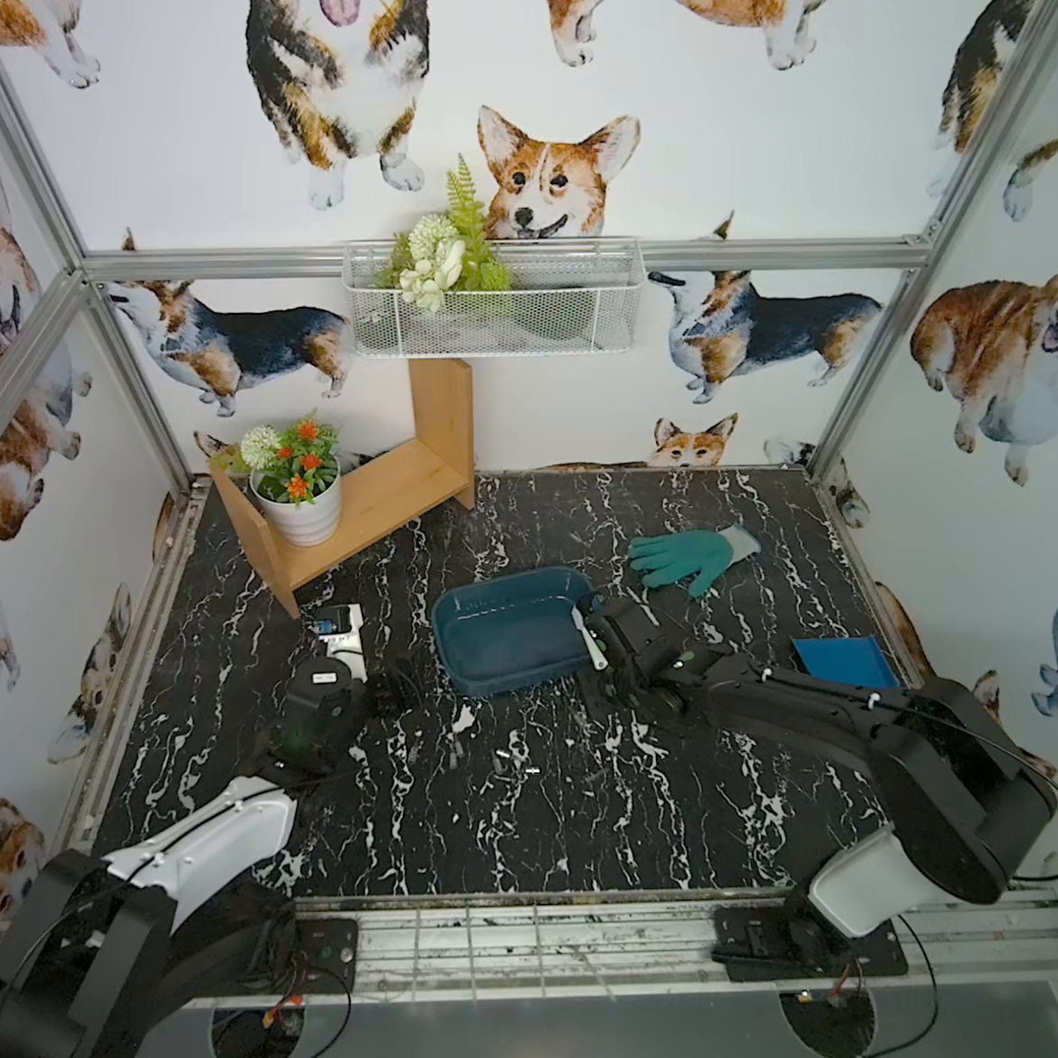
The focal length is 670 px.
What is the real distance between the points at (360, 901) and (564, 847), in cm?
25.3
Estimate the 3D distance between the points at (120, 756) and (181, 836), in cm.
48.9
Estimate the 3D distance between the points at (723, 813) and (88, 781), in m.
0.859
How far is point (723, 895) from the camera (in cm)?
80.7
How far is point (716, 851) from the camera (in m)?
0.825
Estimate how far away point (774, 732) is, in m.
0.586
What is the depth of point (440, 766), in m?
0.895
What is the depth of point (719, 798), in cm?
87.0
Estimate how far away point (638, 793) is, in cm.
87.1
